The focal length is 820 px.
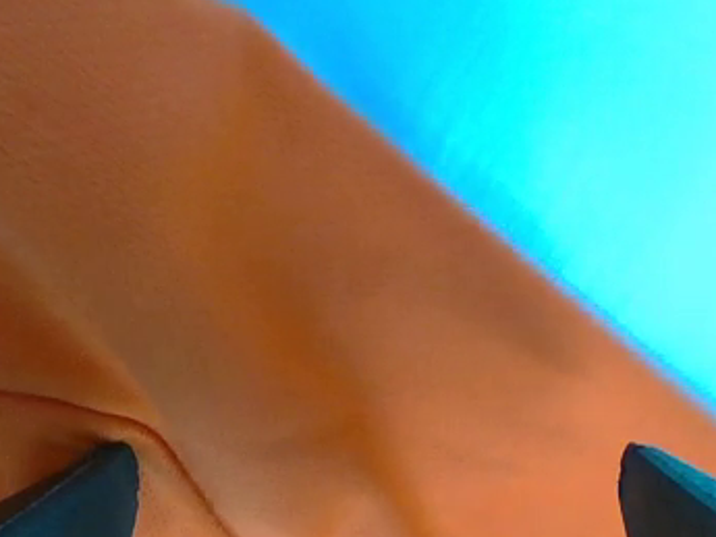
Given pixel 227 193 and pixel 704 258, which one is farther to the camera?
pixel 704 258

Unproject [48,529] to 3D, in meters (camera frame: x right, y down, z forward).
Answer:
(-0.043, 0.036, 0.109)

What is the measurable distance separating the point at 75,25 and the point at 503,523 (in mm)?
132

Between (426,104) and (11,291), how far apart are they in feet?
0.242

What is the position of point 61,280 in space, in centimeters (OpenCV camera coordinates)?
(-4.8, 0.2, 13.2)

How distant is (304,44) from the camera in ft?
0.434

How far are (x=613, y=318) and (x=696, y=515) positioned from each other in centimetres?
6.4

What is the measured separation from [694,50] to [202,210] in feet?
0.305

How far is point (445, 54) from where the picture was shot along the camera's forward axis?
0.455 ft

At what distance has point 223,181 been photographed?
137 mm

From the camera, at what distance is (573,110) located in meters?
0.149

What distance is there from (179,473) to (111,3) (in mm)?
81

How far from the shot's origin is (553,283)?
160mm

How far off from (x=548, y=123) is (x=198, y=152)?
0.203 feet

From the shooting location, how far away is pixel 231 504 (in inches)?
6.07

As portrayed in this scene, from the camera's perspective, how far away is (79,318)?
0.135 metres

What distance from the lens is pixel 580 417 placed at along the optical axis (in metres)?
0.175

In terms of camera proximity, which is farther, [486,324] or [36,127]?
[486,324]

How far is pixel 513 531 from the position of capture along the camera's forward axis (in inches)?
7.16

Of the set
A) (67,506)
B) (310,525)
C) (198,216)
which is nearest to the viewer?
(67,506)

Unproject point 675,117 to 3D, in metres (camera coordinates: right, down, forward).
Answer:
(0.059, -0.028, 0.156)

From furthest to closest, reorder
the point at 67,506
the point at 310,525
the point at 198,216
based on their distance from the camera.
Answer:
the point at 310,525 → the point at 198,216 → the point at 67,506
